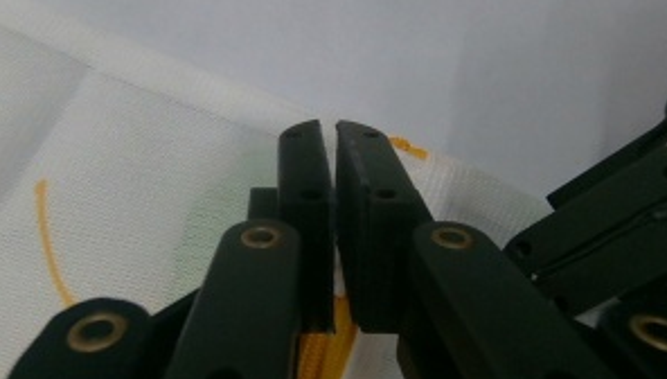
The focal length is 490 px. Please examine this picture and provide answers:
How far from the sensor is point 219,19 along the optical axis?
12.8 centimetres

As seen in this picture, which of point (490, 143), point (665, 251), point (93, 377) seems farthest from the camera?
point (490, 143)

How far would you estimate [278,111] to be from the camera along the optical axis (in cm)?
12.0

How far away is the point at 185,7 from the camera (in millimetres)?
128

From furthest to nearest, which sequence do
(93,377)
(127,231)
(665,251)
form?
(127,231), (665,251), (93,377)

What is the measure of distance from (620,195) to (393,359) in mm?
52

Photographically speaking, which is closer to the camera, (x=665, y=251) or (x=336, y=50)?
(x=665, y=251)

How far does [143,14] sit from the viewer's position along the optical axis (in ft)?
0.410

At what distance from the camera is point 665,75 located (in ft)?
0.475

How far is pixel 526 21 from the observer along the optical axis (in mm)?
144

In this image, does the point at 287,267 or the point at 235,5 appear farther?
the point at 235,5

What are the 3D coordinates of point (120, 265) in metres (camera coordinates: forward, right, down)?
(0.101, -0.045, 0.016)

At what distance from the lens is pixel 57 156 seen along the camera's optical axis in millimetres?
106

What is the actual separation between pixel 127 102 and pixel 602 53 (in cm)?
13.1

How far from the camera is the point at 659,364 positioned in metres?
0.048

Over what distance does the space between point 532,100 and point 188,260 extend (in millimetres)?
98

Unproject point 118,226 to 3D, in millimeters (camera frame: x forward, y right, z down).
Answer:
(103, -47, 8)

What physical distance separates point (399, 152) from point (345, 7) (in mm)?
47

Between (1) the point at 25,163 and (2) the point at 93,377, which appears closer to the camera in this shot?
(2) the point at 93,377

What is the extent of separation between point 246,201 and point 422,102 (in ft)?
0.174

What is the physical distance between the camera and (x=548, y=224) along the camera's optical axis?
93 millimetres

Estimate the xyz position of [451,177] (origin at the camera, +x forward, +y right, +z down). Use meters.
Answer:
(0.119, 0.028, -0.003)
